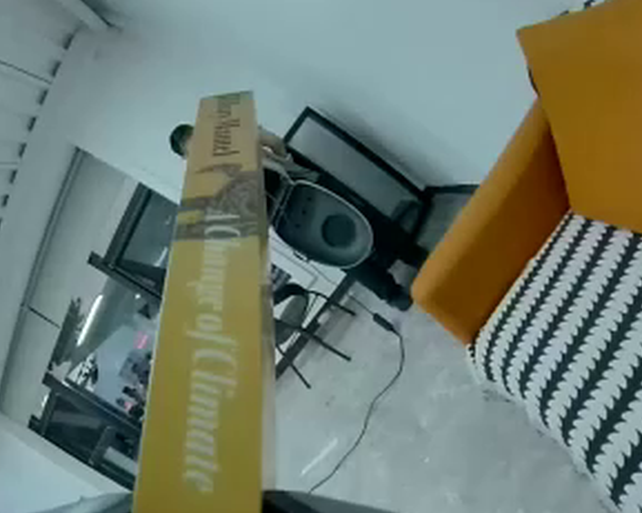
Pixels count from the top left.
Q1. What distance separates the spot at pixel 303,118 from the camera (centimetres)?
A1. 217.0

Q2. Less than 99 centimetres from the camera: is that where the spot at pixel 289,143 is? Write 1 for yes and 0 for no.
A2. 0

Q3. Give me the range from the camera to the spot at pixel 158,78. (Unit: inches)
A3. 86.8

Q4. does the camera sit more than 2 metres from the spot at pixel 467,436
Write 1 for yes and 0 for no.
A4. 0

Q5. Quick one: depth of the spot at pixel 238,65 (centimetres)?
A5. 206.9

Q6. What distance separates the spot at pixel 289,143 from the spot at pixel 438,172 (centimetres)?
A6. 88.7

